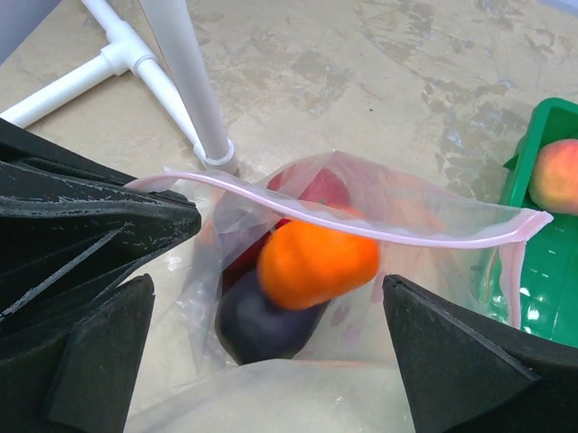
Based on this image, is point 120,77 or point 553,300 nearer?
point 553,300

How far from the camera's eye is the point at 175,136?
1.470ft

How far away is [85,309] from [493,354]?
10.3 centimetres

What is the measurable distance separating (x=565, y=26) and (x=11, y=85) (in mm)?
696

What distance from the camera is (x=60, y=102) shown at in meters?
0.45

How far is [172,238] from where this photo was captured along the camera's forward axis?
0.468 feet

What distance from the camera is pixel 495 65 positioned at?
485 millimetres

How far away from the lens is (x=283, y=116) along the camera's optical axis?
458 mm

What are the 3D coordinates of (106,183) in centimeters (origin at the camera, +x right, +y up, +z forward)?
(-5.6, 1.0, 11.8)

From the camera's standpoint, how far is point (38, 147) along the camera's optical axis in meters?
0.10

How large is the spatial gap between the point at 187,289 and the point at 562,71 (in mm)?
505

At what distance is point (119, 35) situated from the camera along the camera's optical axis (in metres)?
0.45

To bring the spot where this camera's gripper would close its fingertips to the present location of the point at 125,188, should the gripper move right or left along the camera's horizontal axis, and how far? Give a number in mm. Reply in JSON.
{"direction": "left", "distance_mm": 44}

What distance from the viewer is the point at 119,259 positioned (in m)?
0.13

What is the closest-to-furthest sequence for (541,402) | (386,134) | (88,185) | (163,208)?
(541,402)
(88,185)
(163,208)
(386,134)

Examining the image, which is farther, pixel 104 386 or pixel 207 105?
pixel 207 105

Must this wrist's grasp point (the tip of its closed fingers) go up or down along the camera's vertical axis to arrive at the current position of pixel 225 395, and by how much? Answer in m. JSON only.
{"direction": "down", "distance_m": 0.141}

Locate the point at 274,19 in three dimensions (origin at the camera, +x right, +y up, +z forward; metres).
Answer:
(-0.020, 0.253, 0.503)

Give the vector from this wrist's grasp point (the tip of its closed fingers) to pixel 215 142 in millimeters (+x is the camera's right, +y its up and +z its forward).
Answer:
(-60, 96, 211)

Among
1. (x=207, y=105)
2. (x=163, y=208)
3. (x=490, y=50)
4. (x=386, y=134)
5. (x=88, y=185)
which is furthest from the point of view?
(x=490, y=50)

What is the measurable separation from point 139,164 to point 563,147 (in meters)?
0.43

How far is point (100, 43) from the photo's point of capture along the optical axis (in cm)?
48.7

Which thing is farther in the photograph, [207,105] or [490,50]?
[490,50]

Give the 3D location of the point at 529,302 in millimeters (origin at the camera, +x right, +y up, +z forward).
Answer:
(237, -85, 393)

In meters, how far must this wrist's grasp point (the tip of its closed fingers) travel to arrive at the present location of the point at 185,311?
0.26

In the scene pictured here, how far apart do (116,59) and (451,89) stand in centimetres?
39.5

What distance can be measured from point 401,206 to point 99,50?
0.41m
